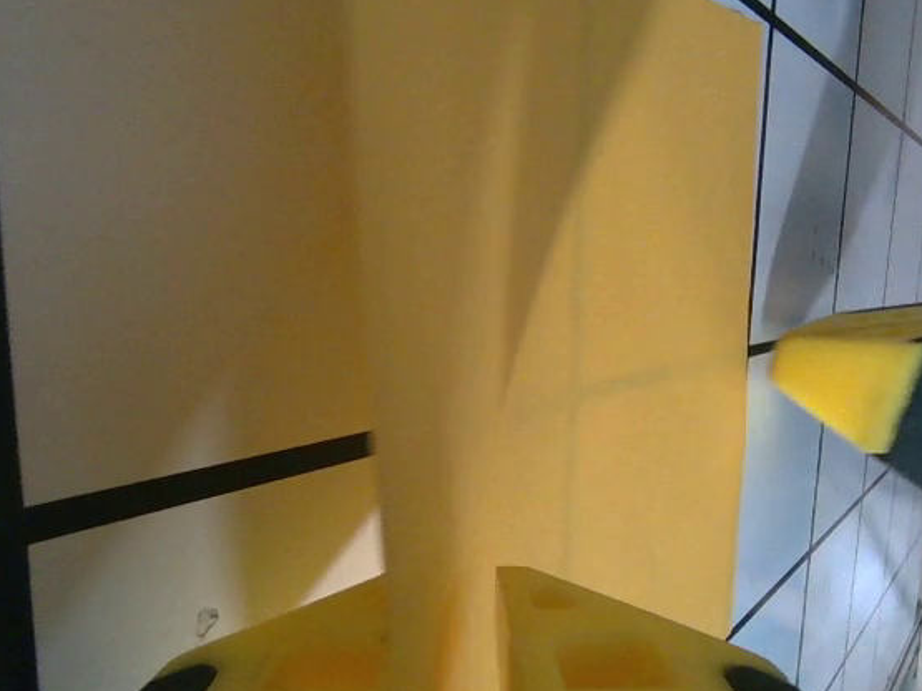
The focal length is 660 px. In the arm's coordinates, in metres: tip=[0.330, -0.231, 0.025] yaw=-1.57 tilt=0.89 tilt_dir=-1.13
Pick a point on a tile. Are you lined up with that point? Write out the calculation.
Tile: pixel (809, 112)
Spot straight below the gripper: (395, 566)
Error right in the image: about 0.191 m
Error up in the image: about 0.103 m
Image right, in the arm's axes = (cos(yaw), sin(yaw)) = (cos(-1.57), sin(-1.57)) = (0.001, -1.000)
Image up, in the arm's axes = (-sin(yaw), cos(yaw)) = (1.000, 0.001)
Move = error right * image right + error up * image up = 0.191 * (0.001, -1.000) + 0.103 * (1.000, 0.001) = (0.103, -0.191) m
Goal = tip + move = (0.330, -0.231) + (0.103, -0.191) = (0.433, -0.422) m
Length of the move = sqrt(0.103^2 + (-0.191)^2) = 0.217 m
Lined up (within 0.02 m)? 0.217 >= 0.02, so no
